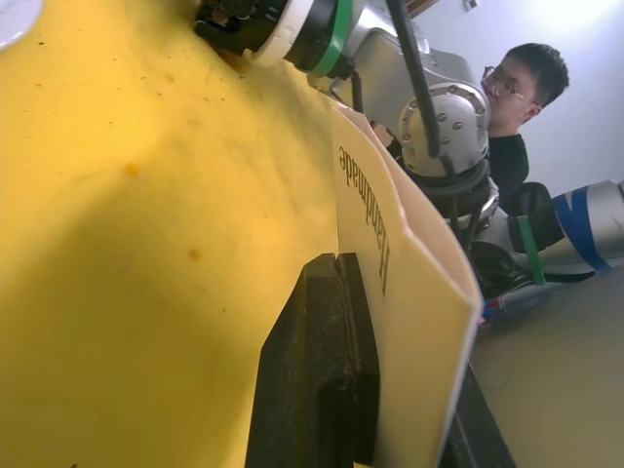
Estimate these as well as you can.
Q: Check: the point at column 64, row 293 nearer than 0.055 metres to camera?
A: no
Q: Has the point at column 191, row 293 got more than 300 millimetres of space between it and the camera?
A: no
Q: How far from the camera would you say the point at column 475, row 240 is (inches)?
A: 11.3
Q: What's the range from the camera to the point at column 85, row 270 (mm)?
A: 106
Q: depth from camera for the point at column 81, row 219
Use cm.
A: 11.0
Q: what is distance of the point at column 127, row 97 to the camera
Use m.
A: 0.145
